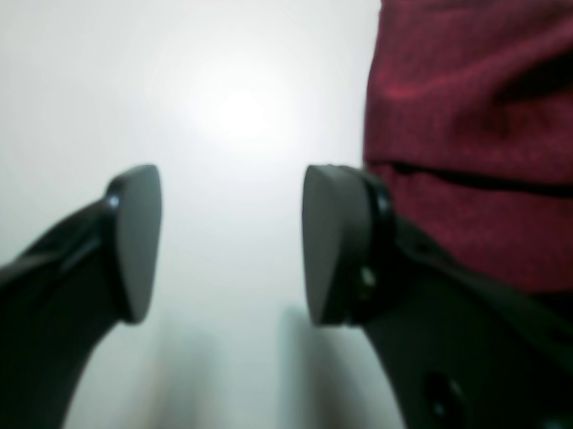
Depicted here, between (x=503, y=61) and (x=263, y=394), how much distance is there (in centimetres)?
16.9

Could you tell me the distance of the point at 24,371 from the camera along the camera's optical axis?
0.182 ft

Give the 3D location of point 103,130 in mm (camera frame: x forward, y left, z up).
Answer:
(179, 91, 42)

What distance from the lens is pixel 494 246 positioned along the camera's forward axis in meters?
0.153

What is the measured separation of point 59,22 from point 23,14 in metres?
0.025

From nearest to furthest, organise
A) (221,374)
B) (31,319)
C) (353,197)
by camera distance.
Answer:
(31,319)
(353,197)
(221,374)

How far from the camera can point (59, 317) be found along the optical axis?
64mm

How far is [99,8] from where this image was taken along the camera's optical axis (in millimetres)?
200

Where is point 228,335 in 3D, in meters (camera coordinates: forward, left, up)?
(0.152, 0.024, -0.049)

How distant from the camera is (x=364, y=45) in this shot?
0.633 feet

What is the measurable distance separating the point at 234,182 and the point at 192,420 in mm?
99

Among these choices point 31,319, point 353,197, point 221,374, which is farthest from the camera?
point 221,374

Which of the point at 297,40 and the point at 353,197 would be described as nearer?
the point at 353,197

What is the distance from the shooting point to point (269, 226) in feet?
0.543

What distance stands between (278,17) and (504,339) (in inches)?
7.36

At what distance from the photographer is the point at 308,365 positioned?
0.149m

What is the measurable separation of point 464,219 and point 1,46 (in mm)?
250

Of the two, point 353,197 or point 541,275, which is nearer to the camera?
point 353,197

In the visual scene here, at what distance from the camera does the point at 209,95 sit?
184 millimetres

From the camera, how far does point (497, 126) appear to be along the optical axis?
167mm

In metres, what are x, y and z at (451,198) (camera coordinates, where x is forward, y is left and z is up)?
(0.161, -0.065, 0.006)

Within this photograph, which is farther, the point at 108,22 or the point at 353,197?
the point at 108,22

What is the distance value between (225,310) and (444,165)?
0.350ft
